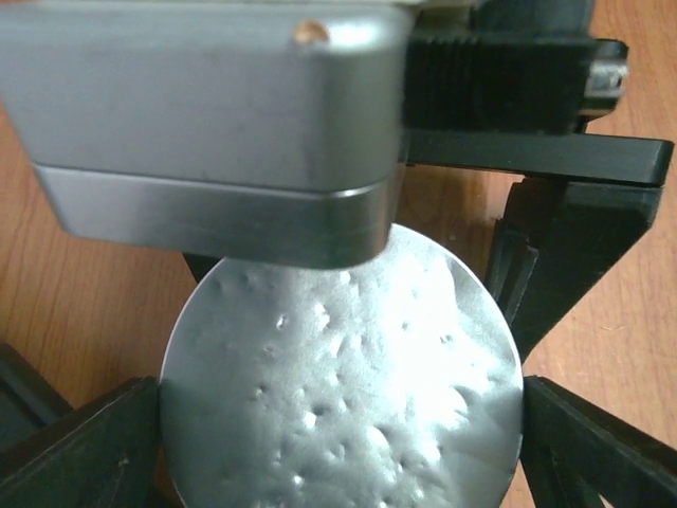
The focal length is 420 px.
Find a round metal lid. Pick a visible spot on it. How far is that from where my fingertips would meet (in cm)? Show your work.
Where the fingertips would meet: at (337, 405), depth ~ 9.5 cm
Round metal lid: at (361, 386), depth ~ 9.3 cm
Forward = object depth - fingertip depth = 9.3 - 9.5 = -0.2 cm
Right of the fingertips ~ 0.5 cm
Down from the fingertips ~ -0.5 cm
Total distance = sqrt(forward**2 + right**2 + down**2) = sqrt((-0.2)**2 + 0.5**2 + (-0.5)**2) = 0.7 cm
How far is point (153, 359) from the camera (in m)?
0.17
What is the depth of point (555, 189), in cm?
9.2
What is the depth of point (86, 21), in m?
0.04
